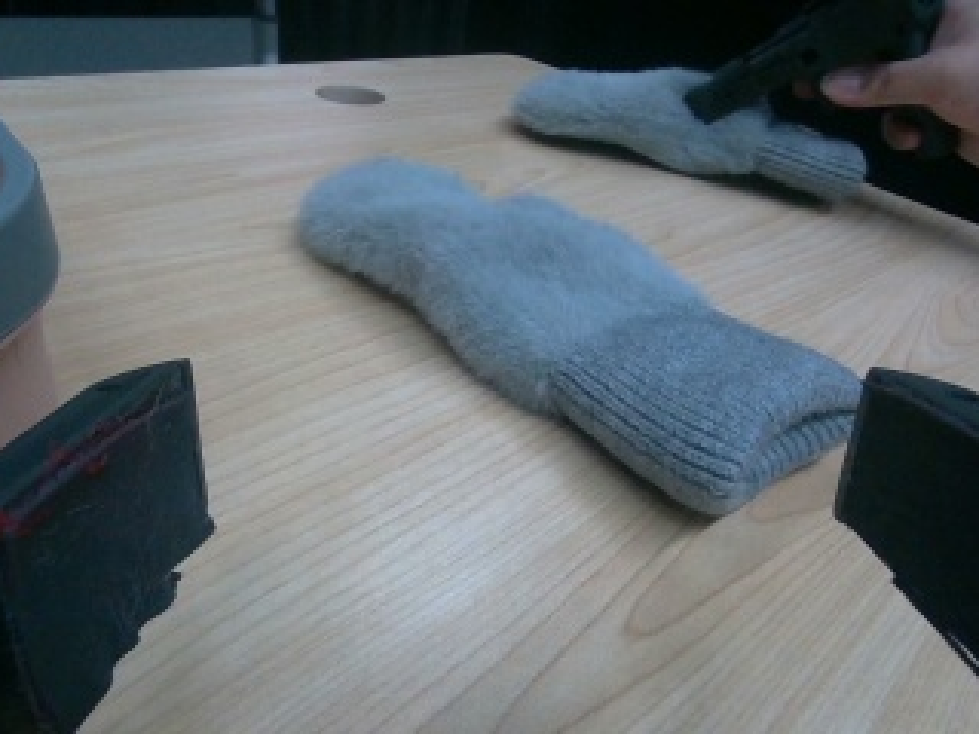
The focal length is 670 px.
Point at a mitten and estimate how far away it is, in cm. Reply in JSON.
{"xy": [573, 322], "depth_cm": 21.9}
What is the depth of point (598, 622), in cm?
15.5
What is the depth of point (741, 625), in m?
0.159
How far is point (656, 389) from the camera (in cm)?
18.8
